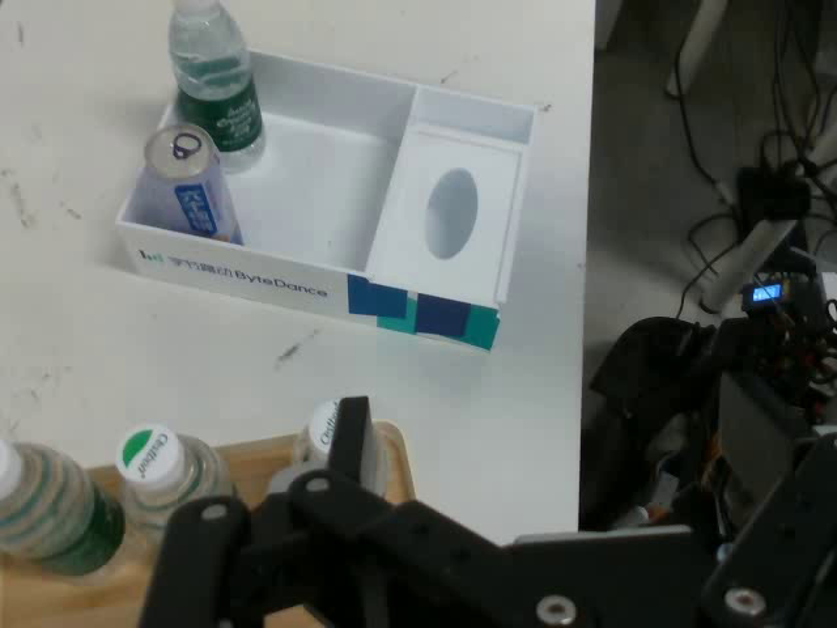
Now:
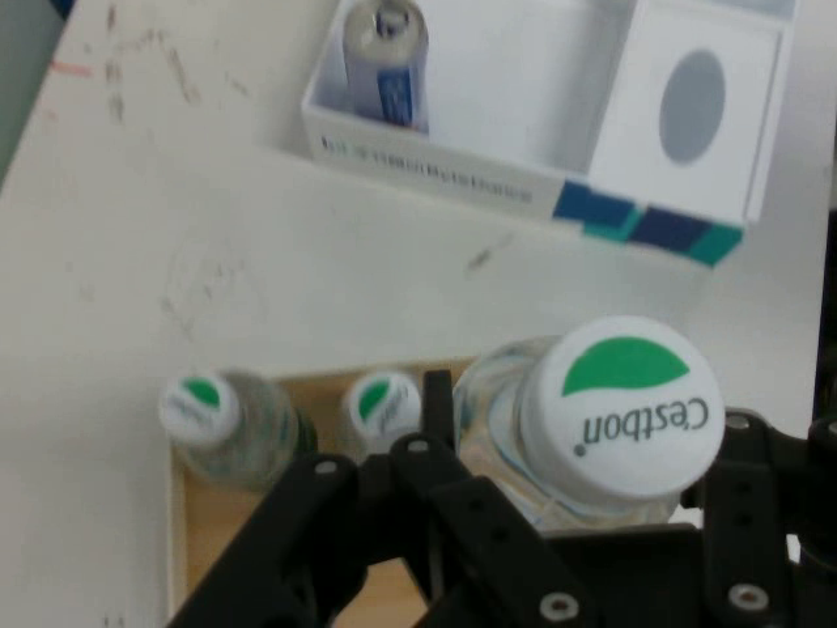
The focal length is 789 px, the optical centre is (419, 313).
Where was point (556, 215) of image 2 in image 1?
[352, 310]
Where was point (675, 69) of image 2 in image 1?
[437, 187]
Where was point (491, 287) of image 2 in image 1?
[298, 375]
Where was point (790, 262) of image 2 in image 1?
[554, 342]
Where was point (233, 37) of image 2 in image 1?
[69, 172]
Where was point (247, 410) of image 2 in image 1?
[32, 472]
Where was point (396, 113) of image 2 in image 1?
[200, 223]
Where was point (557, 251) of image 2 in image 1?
[357, 342]
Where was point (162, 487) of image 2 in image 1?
out of view
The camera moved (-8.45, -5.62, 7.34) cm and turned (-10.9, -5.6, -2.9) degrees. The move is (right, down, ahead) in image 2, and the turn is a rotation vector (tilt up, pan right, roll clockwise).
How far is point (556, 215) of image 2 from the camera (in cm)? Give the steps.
Match in image 1: (352, 310)
Lens distortion: small
Without the rotation = (352, 310) rotated by (10.9, 5.6, 2.9) degrees = (433, 157)
Parallax in x = 433 - 556 = -123 px
Pixels from centre = 433 - 419 = 14 px
Depth = (focal length · move right - pixels from centre · move ahead) / parallax = (789 · (-8.45) - 14 · 7.34) / (-123) = (-6667.05 - 102.76) / (-123) = -6769.81 / (-123) = 55.0 cm
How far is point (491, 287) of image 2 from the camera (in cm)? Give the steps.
Match in image 1: (298, 375)
Lens distortion: small
Without the rotation = (298, 375) rotated by (10.9, 5.6, 2.9) degrees = (377, 220)
Parallax in x = 377 - 491 = -114 px
Pixels from centre = 377 - 419 = -42 px
Depth = (focal length · move right - pixels from centre · move ahead) / parallax = (789 · (-8.45) - (-42) · 7.34) / (-114) = (-6667.05 - (-308.28)) / (-114) = -6358.77 / (-114) = 55.8 cm
